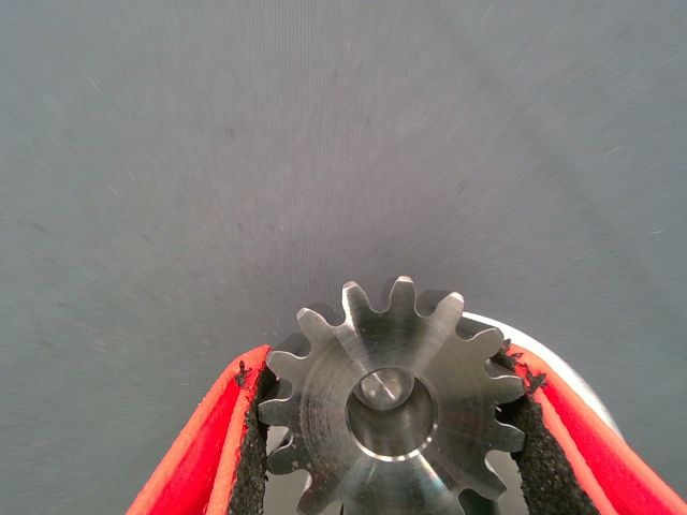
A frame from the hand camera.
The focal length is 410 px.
**Distance from the larger gear seen at (394, 412) to the spot at (394, 307)? Report lengths in mm. No need to be exact.**
They're about 21 mm apart.

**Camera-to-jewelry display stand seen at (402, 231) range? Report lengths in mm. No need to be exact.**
The camera can't see the jewelry display stand from here.

